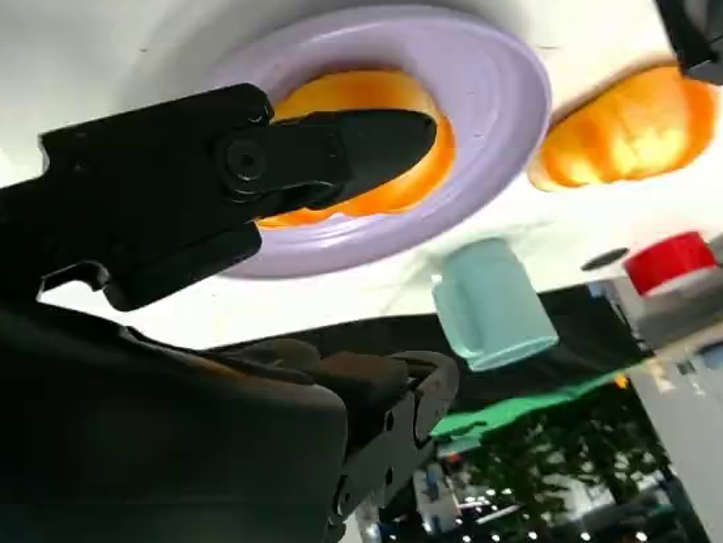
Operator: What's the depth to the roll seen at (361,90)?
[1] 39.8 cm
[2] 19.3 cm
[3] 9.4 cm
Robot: 2
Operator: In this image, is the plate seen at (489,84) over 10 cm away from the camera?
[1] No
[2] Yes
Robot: 2
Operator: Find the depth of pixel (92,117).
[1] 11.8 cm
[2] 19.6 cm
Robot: 2
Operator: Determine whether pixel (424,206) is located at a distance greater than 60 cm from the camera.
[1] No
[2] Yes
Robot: 1
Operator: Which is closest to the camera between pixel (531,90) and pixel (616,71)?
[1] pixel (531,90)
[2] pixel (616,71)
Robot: 1
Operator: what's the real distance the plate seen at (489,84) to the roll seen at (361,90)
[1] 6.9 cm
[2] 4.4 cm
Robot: 1
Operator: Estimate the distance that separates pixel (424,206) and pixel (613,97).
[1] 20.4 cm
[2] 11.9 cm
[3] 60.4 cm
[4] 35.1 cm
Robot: 2
